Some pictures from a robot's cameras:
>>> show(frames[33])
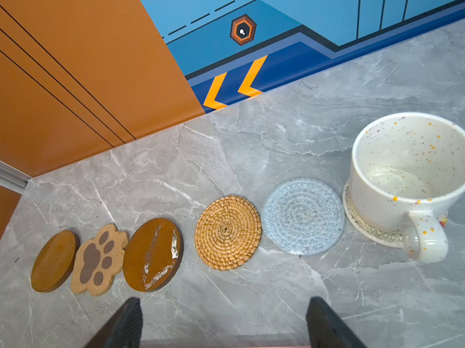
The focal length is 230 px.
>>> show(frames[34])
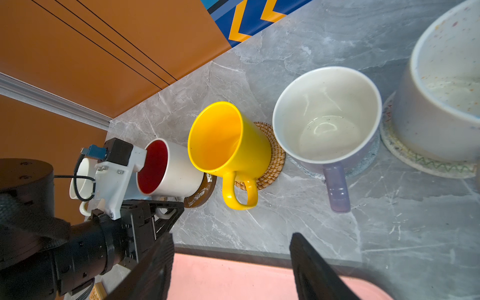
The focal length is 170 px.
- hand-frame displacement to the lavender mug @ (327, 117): right 126 millimeters; up 18 millimeters; forward 153 millimeters
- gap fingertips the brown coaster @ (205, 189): 210 millimeters
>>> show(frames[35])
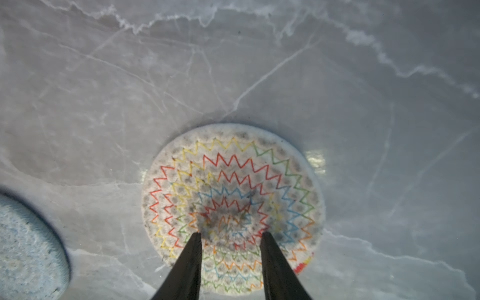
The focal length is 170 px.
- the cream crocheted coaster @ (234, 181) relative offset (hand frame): right 1 millimeter; up 31 millimeters; forward 10 millimeters
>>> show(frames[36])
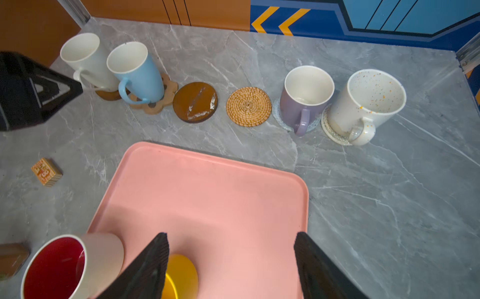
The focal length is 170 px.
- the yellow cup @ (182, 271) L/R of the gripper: left
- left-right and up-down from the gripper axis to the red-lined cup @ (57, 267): left 269 millimeters; down 185 millimeters
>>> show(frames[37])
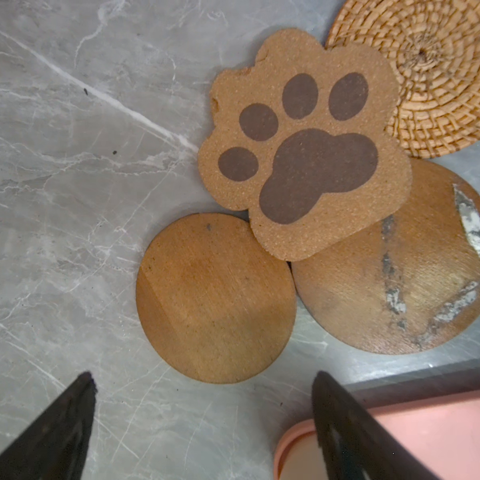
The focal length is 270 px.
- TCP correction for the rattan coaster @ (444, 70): right 137 millimeters; up 97 millimeters
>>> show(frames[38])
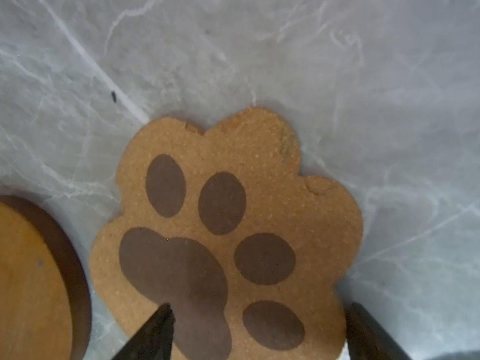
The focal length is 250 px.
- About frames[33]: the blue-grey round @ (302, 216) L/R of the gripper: right
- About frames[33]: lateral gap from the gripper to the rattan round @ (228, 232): right 4 millimeters
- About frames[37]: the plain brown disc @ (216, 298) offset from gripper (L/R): right 10 millimeters
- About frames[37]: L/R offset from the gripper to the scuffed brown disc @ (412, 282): right 123 millimeters
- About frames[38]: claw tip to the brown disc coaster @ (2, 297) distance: 144 millimeters
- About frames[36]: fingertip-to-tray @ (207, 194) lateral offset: left 48 millimeters
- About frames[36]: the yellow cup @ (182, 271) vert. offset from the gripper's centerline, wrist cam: down 165 millimeters
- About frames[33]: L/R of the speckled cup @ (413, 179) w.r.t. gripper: right
